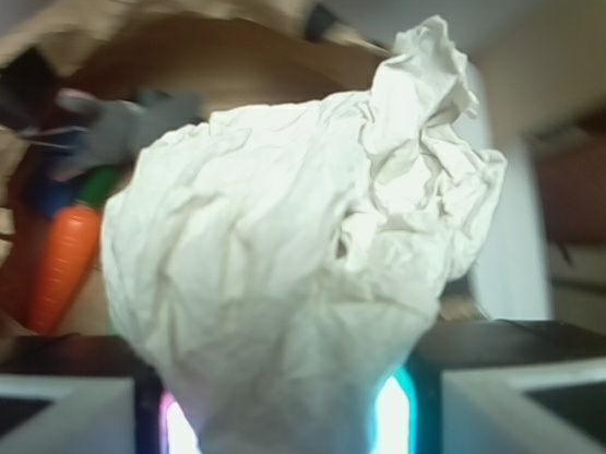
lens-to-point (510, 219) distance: 26.9 centimetres.
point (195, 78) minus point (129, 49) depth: 3.6 centimetres.
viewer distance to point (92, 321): 20.2 centimetres.
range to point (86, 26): 15.2 centimetres.
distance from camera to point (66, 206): 19.8 centimetres.
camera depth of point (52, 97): 15.0 centimetres.
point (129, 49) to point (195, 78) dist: 4.5 centimetres.
